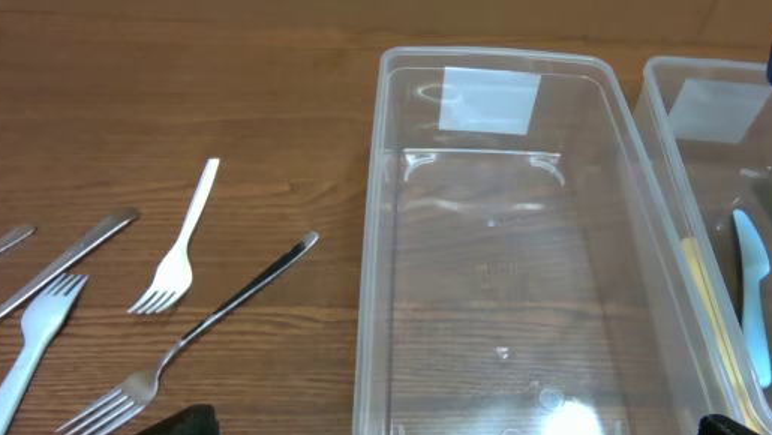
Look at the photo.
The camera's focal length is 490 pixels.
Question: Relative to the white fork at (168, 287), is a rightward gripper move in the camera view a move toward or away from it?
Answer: away from

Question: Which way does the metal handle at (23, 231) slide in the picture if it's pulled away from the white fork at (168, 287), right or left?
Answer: left

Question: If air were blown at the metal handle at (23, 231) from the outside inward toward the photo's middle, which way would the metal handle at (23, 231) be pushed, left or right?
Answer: right

